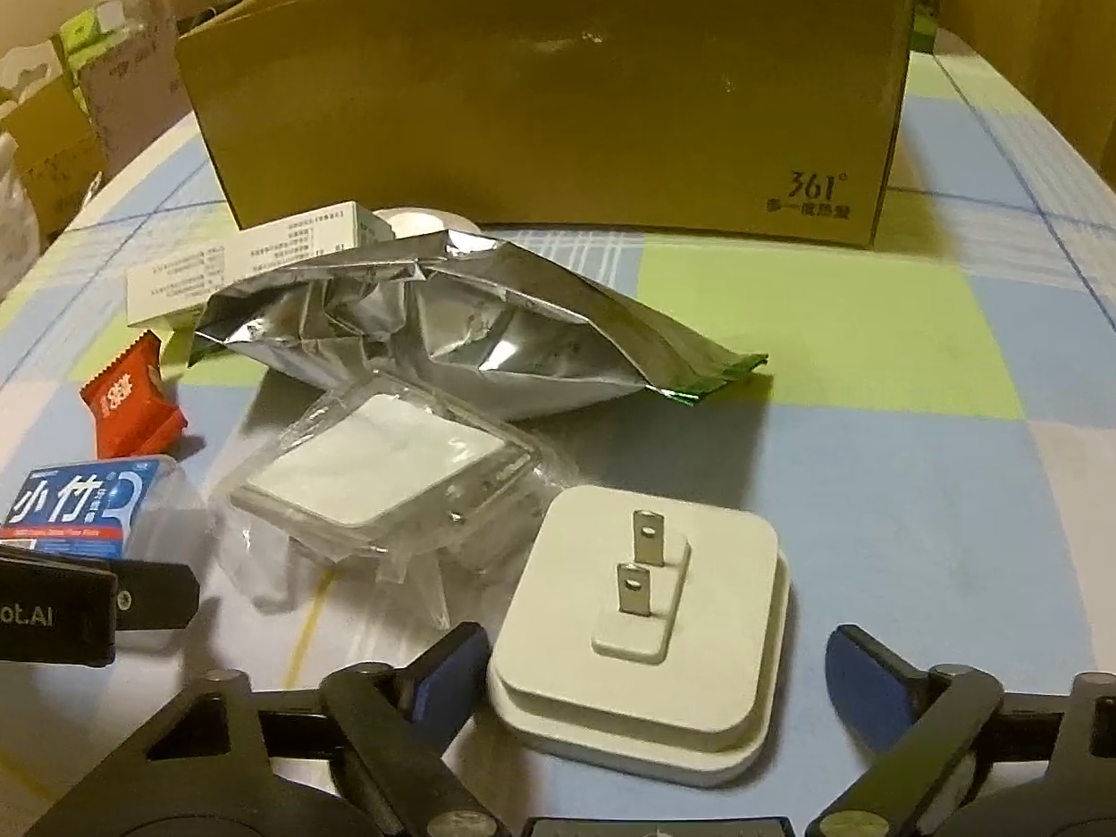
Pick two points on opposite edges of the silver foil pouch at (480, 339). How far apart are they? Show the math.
Actual span ≈ 4.8 cm
Opposite edges: (470, 403), (497, 239)
Span in the image = √((497 - 470)² + (403 - 239)²) = 166 px
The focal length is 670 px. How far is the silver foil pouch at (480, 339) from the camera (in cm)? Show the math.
Depth = focal length · actual span / span in the image = 670 · 4.8 / 166 = 19.4 cm
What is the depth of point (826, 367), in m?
0.23
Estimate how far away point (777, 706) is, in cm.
15.6
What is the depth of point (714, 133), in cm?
25.0
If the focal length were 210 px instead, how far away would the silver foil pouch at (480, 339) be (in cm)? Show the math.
Depth = focal length · actual span / span in the image = 210 · 4.8 / 166 = 6.1 cm
